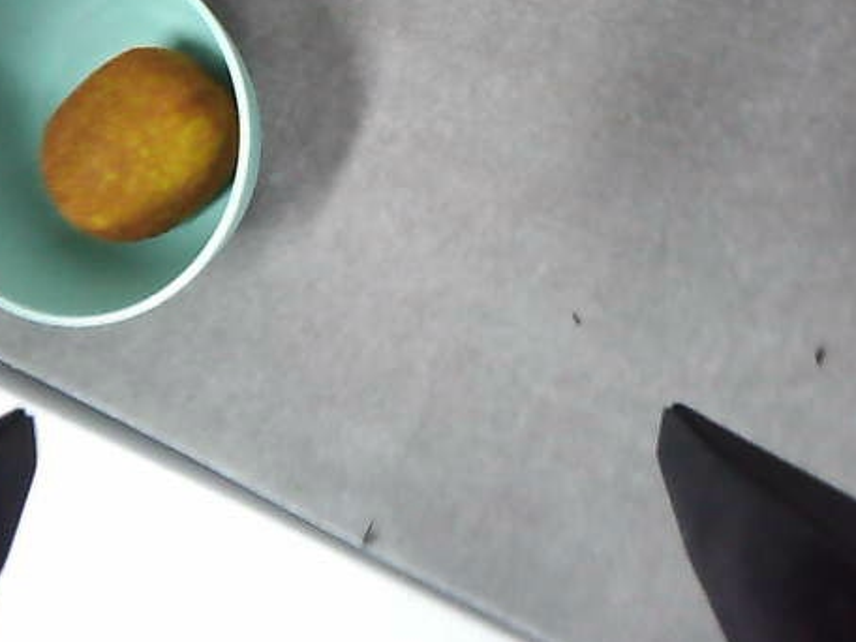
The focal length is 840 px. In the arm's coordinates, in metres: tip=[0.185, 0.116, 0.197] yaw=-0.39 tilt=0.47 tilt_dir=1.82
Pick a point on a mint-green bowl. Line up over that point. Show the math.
Mint-green bowl: pixel (25, 30)
Spot straight below the gripper: (495, 319)
Error right in the image ≈ -0.158 m
Error up in the image ≈ 0.097 m
Image right, in the arm's axes = (cos(yaw), sin(yaw)) = (cos(-0.39), sin(-0.39)) = (0.925, -0.380)
Image up, in the arm's axes = (-sin(yaw), cos(yaw)) = (0.380, 0.925)
Move = error right × image right + error up × image up = -0.158 × (0.925, -0.380) + 0.097 × (0.380, 0.925) = (-0.109, 0.150) m
New position = tip + move = (0.185, 0.116) + (-0.109, 0.150) = (0.076, 0.266) m
Length of the move = √((-0.109)² + 0.150²) = 0.185 m
Already lined up (within 0.02 m)? 0.185 ≥ 0.02, so no
